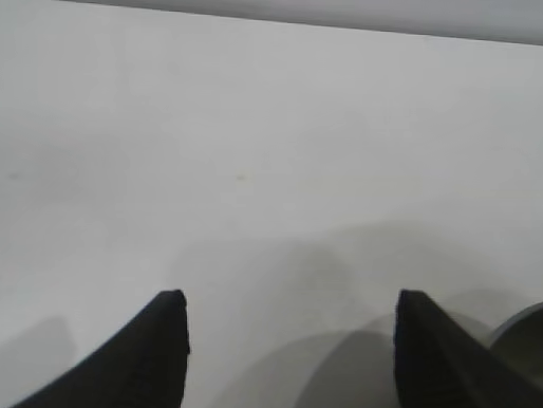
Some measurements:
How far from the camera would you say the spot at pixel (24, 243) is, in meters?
0.242 meters

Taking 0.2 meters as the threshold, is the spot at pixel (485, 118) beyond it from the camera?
Yes

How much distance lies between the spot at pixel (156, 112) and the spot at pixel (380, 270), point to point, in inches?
6.3 inches

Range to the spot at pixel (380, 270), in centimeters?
33.1 centimeters

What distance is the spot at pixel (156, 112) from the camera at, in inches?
11.7 inches

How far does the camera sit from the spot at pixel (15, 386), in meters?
0.221 meters

